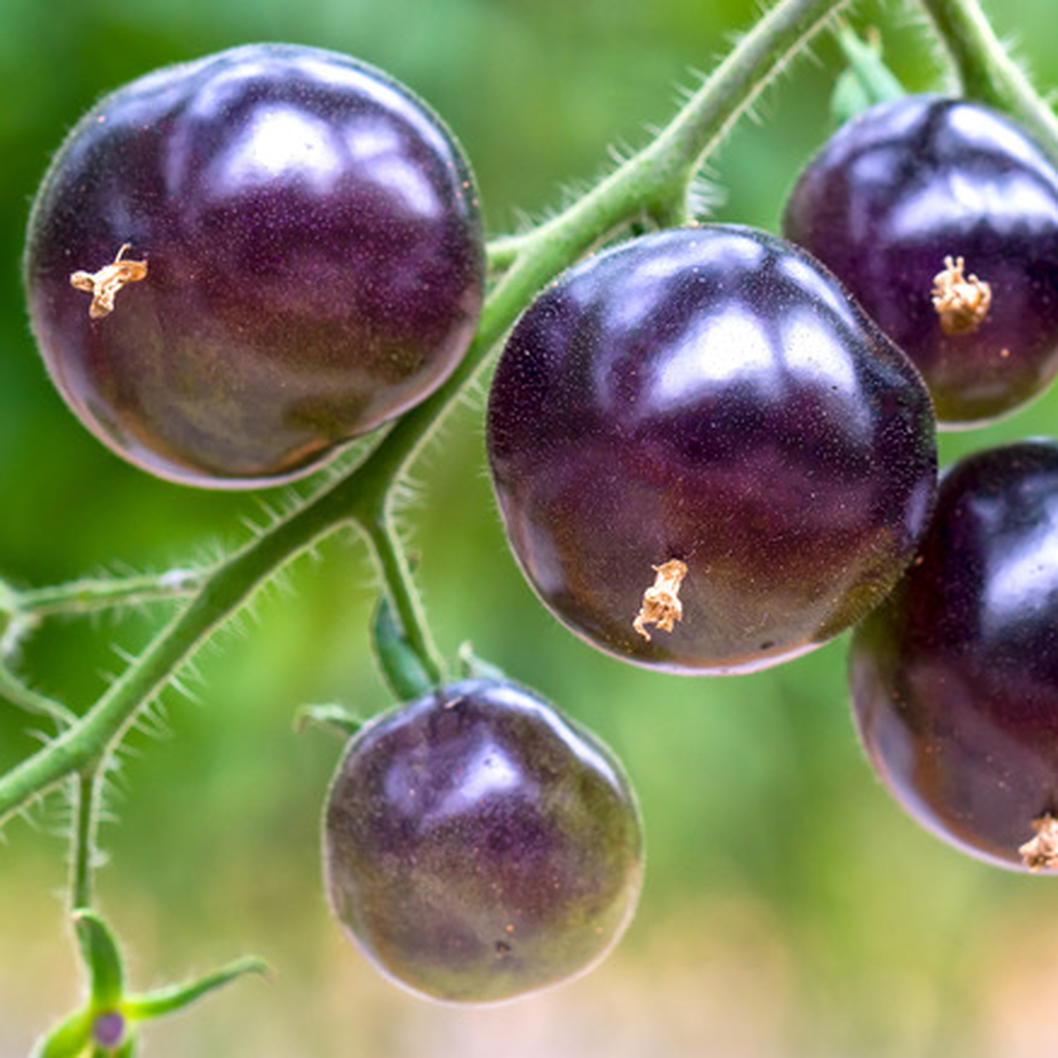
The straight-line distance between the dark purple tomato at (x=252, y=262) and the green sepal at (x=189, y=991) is 57 millimetres.
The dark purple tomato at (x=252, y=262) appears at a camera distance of 210 millimetres.
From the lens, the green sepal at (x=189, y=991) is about 224 millimetres away.
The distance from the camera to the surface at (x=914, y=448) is 207 millimetres.
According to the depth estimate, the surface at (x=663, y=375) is 200 millimetres from the camera.
